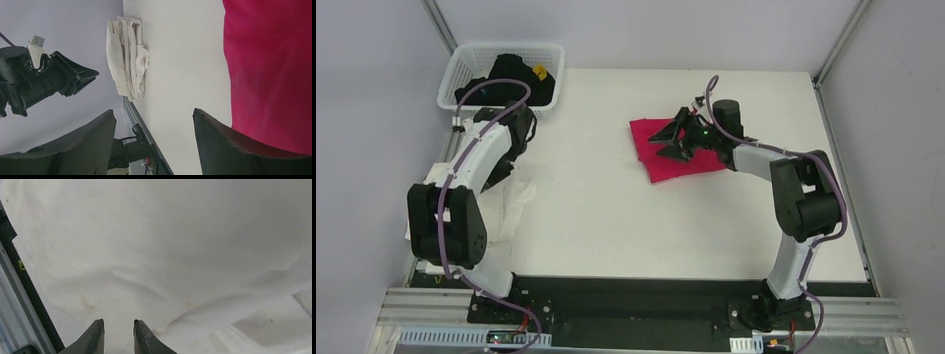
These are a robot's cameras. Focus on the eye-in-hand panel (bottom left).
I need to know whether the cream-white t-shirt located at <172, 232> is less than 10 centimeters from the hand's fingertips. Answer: yes
